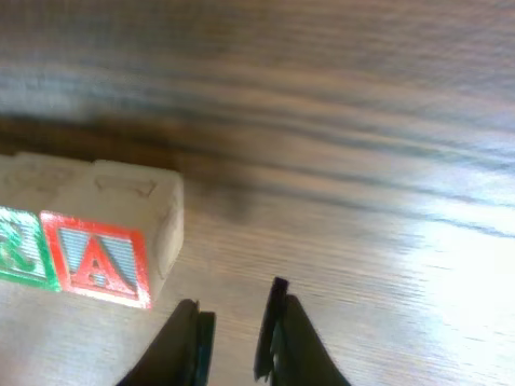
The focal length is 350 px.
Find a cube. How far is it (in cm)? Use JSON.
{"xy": [113, 222], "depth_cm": 9.2}
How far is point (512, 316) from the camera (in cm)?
11.1
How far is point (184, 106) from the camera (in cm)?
10.0
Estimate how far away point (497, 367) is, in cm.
12.4
